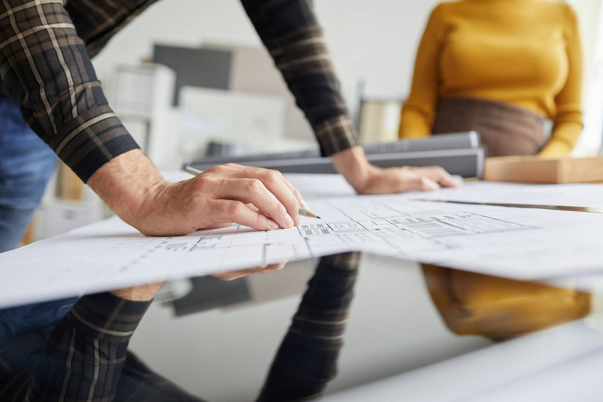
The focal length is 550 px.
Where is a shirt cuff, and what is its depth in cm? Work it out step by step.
Location: (92, 140)
Endpoints: (58, 155), (123, 127)
Size in the image = √((123 - 58)² + (155 - 127)²) = 71 px
Real size ≈ 6.7 cm
Distance = focal length · real size / size in the image = 550 · 6.7 / 71 = 51.9 cm
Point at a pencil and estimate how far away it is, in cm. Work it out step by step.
Location: (301, 210)
Endpoints: (184, 168), (319, 218)
Size in the image = √((319 - 184)² + (218 - 168)²) = 144 px
Real size ≈ 13.7 cm
Distance = focal length · real size / size in the image = 550 · 13.7 / 144 = 52.3 cm
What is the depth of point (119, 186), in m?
0.510
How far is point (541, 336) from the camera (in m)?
0.266
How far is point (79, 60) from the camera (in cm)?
53.4
